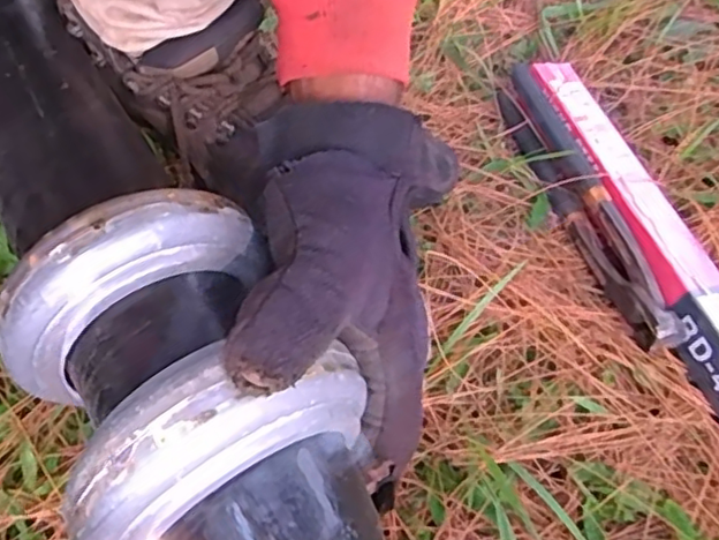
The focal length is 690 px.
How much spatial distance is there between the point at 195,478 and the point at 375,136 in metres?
0.15

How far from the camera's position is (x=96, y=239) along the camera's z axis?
10.62 inches

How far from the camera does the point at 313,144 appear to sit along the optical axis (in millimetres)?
301

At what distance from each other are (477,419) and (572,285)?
10.6 centimetres

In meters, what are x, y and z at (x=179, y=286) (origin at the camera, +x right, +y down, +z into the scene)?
(-0.076, 0.007, 0.284)

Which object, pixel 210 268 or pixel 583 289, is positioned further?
pixel 583 289

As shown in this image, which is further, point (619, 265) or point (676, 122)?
point (676, 122)

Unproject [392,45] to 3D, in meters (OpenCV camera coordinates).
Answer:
(0.015, -0.103, 0.315)

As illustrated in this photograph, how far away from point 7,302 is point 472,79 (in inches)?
15.29

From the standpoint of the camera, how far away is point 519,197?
47.6 cm

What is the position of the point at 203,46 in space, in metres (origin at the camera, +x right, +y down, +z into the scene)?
(-0.088, -0.126, 0.378)

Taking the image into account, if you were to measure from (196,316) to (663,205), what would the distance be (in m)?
0.31

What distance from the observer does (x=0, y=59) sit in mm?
355

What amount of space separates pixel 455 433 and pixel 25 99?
11.51 inches

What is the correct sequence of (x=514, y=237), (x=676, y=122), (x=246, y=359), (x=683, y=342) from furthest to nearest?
(x=676, y=122), (x=514, y=237), (x=683, y=342), (x=246, y=359)

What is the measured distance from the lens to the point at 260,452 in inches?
9.45

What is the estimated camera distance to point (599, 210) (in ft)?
1.45

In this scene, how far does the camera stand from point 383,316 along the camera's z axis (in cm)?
28.8

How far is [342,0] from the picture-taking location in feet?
1.01

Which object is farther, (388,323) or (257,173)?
(257,173)

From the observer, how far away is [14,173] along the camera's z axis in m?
0.33

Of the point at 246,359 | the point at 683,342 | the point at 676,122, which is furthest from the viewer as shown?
the point at 676,122

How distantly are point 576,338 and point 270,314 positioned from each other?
240 millimetres
